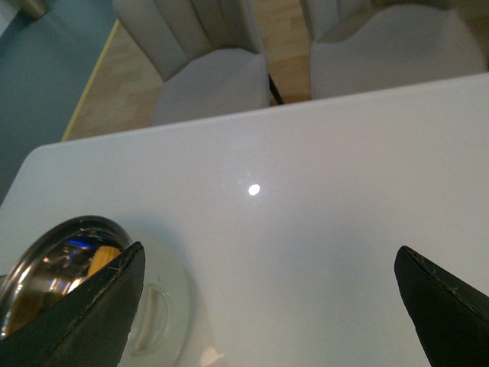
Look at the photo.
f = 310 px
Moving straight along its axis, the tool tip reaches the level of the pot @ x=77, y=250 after 0.263 m.
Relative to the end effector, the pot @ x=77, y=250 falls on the left.
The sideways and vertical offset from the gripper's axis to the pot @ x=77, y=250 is 0.256 m left and 0.235 m down.
